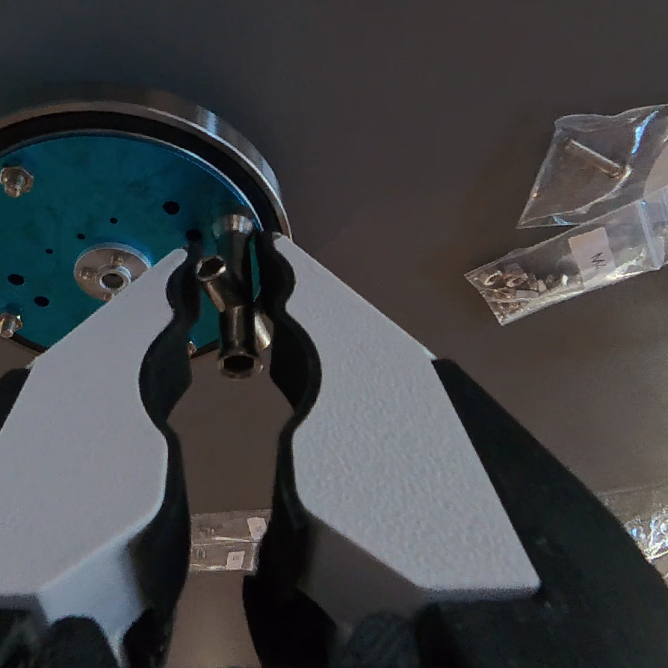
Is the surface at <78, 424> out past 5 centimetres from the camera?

Yes.

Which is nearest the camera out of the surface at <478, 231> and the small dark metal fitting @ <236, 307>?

The small dark metal fitting @ <236, 307>.

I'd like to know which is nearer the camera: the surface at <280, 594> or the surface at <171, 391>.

The surface at <171, 391>.

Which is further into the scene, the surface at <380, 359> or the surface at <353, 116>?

The surface at <353, 116>.

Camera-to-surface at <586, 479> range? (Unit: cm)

35.4 centimetres.

